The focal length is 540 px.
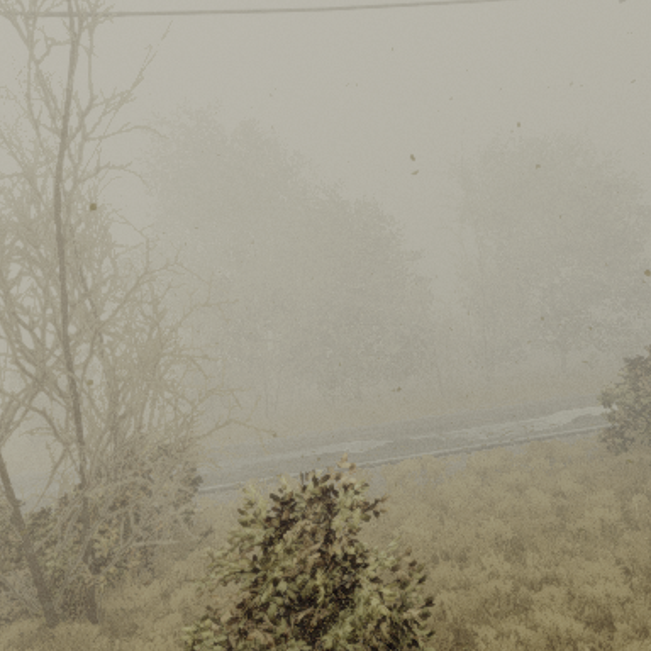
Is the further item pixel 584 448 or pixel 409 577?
pixel 584 448

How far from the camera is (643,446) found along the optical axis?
1521cm

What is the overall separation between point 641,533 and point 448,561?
3.52m

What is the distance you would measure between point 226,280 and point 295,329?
5.11 m

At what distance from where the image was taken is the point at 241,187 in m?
31.3

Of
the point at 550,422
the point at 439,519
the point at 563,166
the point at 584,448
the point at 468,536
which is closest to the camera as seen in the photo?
the point at 468,536

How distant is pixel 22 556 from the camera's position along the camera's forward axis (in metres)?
9.19

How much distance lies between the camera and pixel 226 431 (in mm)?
27430

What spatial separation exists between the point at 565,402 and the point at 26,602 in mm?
22798

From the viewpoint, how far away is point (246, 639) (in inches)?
214

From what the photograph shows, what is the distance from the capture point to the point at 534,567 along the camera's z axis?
9.30 metres

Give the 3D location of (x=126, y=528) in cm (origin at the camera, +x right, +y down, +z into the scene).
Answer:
(-366, 371, 1015)

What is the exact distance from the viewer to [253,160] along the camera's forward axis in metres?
30.6

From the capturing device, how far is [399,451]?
1875cm

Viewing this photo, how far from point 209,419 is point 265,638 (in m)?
26.6

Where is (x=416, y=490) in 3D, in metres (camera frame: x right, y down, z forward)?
(2.25, 4.07, 13.56)

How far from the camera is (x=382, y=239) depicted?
104ft

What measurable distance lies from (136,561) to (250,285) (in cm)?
2305

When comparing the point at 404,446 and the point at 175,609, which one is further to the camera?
the point at 404,446

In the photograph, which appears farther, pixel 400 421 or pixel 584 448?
pixel 400 421

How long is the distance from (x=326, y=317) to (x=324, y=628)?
82.2 ft

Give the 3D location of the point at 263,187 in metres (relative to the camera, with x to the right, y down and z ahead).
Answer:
(-3.51, -7.91, 30.67)

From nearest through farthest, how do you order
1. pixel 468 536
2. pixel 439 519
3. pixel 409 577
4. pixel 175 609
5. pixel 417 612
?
pixel 417 612, pixel 409 577, pixel 175 609, pixel 468 536, pixel 439 519
